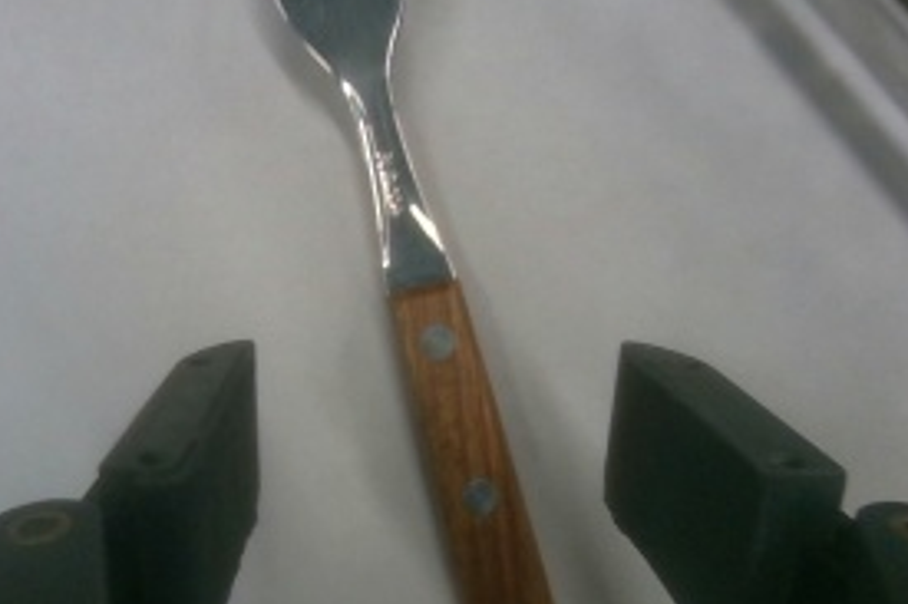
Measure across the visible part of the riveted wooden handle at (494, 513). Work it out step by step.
Actual size ≈ 1.4 cm
Edges: (443, 526), (523, 506)
Size in the image = √((523 - 443)² + (526 - 506)²) = 82 px
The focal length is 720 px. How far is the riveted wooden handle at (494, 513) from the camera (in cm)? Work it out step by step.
Distance from the camera = focal length × actual size / size in the image = 720 × 1.4 / 82 = 12.3 cm
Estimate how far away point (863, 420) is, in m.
0.124
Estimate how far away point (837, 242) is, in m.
0.128
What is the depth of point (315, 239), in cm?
13.9
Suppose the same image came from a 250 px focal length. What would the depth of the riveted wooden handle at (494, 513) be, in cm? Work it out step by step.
Distance from the camera = focal length × actual size / size in the image = 250 × 1.4 / 82 = 4.3 cm
